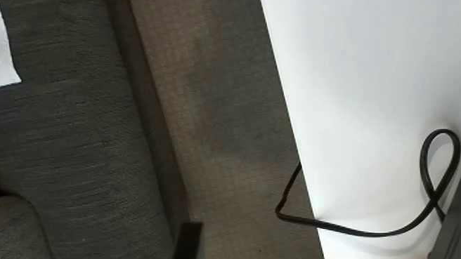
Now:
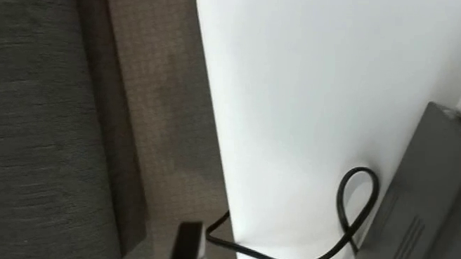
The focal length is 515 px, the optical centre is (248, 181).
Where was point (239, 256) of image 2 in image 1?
[320, 231]
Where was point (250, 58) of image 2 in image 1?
[317, 29]
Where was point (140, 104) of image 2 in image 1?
[170, 93]
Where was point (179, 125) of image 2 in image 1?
[211, 110]
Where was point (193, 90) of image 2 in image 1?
[222, 72]
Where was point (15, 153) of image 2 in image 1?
[63, 153]
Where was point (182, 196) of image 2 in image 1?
[220, 180]
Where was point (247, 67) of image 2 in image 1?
[315, 39]
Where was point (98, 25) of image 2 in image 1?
[123, 17]
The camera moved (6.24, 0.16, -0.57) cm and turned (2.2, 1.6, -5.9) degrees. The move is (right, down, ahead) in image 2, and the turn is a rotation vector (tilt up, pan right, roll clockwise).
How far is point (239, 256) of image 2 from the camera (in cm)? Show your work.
In image 1: (320, 231)
Lens distortion: small
Without the rotation = (320, 231) rotated by (-2.2, -1.6, 5.9) degrees = (299, 257)
Disparity in x = 299 - 239 = 60 px
Pixels from centre = 299 - 248 = 51 px
Depth = (focal length * move right - pixels from centre * move ahead) / disparity = (515 * 6.24 - 51 * (-0.57)) / 60 = (3213.6 - (-29.07)) / 60 = 3242.67 / 60 = 54.0 cm
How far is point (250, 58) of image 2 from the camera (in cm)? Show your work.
In image 1: (317, 29)
Lens distortion: small
Without the rotation = (317, 29) rotated by (-2.2, -1.6, 5.9) degrees = (316, 58)
Disparity in x = 316 - 250 = 66 px
Pixels from centre = 316 - 248 = 68 px
Depth = (focal length * move right - pixels from centre * move ahead) / disparity = (515 * 6.24 - 68 * (-0.57)) / 66 = (3213.6 - (-38.76)) / 66 = 3252.36 / 66 = 49.3 cm
